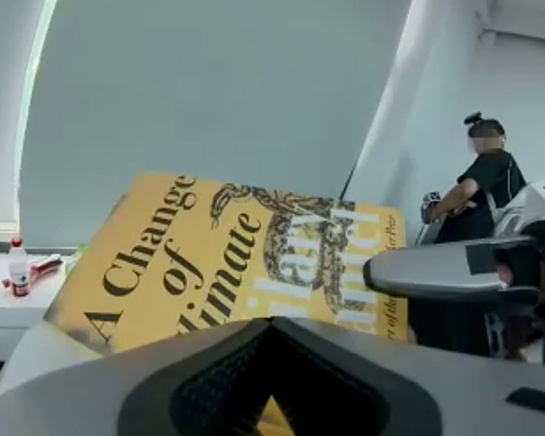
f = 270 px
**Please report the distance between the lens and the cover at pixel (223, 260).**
0.16 m, roughly.

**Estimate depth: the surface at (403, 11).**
About 1.39 m.

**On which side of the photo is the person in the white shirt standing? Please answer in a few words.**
Right side, but the shirt is black.

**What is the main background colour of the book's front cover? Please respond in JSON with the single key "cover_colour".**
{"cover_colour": "yellow"}

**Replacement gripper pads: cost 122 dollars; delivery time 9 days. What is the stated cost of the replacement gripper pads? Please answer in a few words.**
122 dollars

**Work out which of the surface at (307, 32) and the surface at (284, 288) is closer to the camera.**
Looks like the surface at (284, 288).

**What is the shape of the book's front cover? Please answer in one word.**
Rectangular

